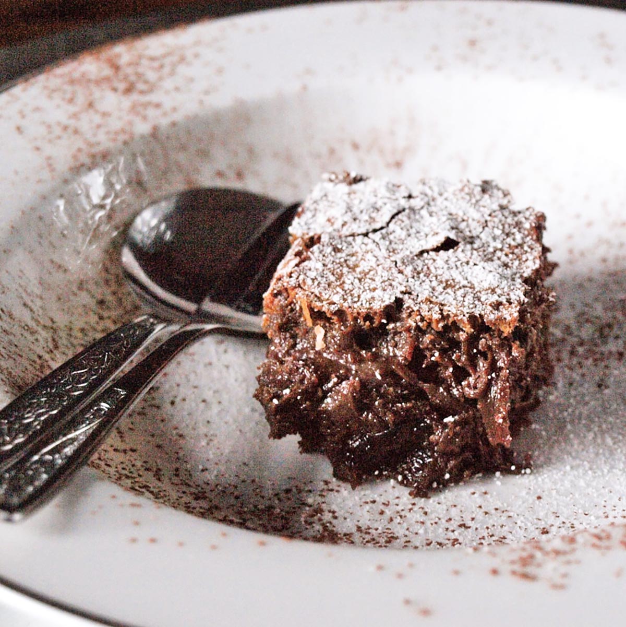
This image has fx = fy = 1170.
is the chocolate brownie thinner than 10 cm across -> Yes.
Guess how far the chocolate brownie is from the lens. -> 22.0 cm.
